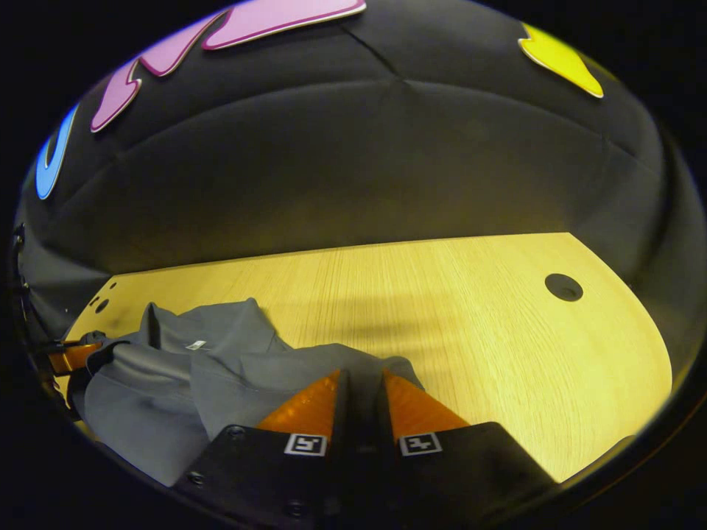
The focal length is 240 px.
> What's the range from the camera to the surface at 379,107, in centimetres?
It's 17.6 centimetres away.
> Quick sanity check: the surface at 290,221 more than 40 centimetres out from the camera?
No
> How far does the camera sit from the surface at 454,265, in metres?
The depth is 0.277 metres.
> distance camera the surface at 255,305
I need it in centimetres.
About 23.3 centimetres.
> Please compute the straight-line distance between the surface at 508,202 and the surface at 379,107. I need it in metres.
My estimate is 0.219 metres.
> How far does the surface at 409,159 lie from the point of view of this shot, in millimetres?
I'd say 224 millimetres.
